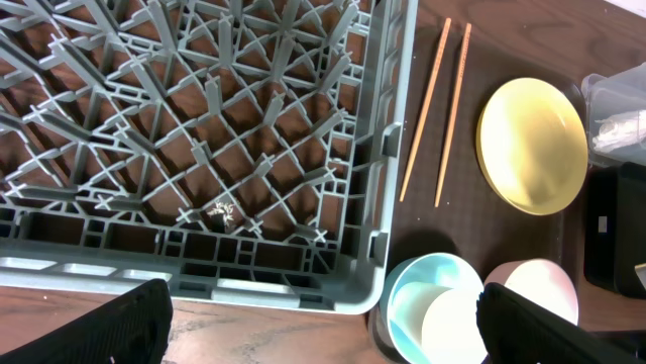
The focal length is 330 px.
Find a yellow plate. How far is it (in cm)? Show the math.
Pixel: (530, 138)
Edge pixels: (531, 79), (531, 213)
Size in the image = 213 − 79 = 134 px
Real size ≈ 18.2 cm
Distance = focal length × real size / size in the image = 330 × 18.2 / 134 = 44.8 cm
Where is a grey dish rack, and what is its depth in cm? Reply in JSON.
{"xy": [88, 241], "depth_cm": 28.9}
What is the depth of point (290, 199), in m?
0.350
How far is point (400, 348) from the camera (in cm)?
32.7
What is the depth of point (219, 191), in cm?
33.4
